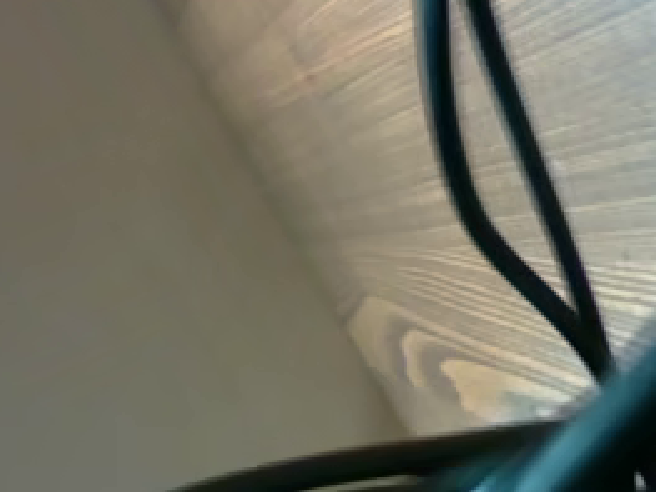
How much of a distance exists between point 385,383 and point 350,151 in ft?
1.126

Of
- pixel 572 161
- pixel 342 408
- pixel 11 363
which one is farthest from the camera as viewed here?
pixel 342 408

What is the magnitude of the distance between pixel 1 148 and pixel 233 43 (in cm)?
23.1

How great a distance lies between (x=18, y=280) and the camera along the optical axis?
732mm

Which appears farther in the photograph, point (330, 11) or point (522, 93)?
point (330, 11)

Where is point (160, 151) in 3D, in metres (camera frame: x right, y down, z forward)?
(-0.143, -0.085, 0.761)

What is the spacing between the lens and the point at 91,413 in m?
0.752

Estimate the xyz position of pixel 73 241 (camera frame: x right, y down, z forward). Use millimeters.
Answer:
(-210, -5, 743)

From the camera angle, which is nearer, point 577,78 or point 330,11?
point 577,78

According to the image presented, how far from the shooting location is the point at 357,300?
2.347 ft

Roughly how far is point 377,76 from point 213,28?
24.9 cm

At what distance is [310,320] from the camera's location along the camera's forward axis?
807 millimetres

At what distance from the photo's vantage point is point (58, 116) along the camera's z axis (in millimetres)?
736

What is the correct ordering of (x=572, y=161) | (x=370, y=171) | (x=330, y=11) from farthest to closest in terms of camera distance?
(x=370, y=171)
(x=330, y=11)
(x=572, y=161)

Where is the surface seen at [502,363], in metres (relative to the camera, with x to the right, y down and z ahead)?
(0.112, 0.075, 0.508)

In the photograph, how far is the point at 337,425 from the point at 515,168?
51.9cm

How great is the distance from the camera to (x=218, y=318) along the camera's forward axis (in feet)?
2.559

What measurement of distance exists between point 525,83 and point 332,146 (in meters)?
0.248

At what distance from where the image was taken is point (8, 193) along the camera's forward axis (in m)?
0.728

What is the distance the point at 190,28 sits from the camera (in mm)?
701

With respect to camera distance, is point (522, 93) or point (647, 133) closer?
point (647, 133)

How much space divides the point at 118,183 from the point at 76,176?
0.034 meters

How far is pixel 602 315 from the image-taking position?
0.361 metres
